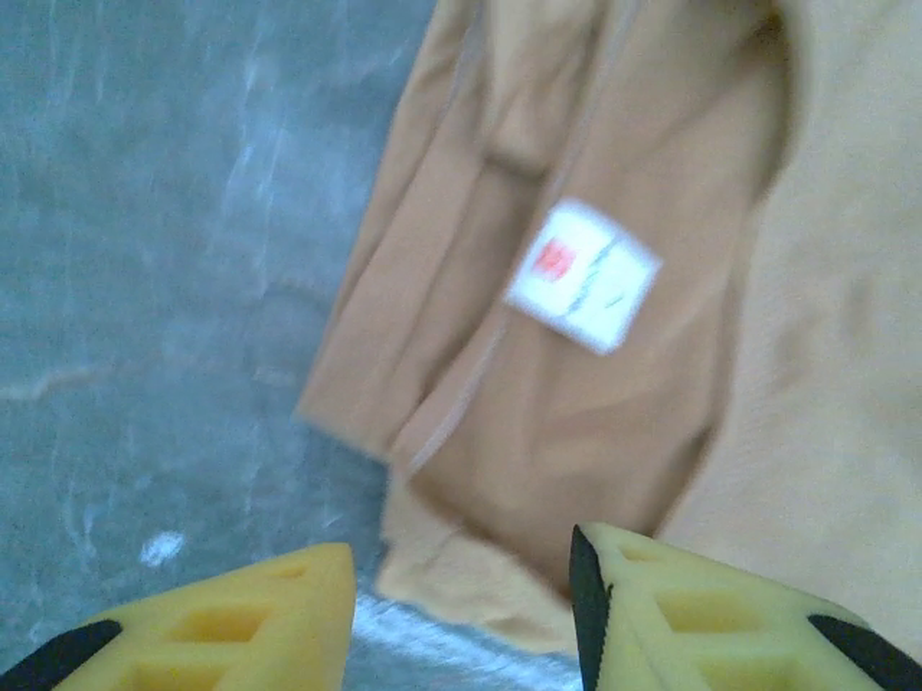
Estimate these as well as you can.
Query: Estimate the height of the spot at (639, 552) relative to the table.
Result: It's 95mm up.
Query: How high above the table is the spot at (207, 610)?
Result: It's 98mm up.
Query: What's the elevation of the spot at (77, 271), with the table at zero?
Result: It's 0mm up.
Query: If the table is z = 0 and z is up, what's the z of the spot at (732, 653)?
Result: It's 117mm up.
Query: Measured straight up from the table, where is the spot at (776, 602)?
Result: Its height is 109mm.
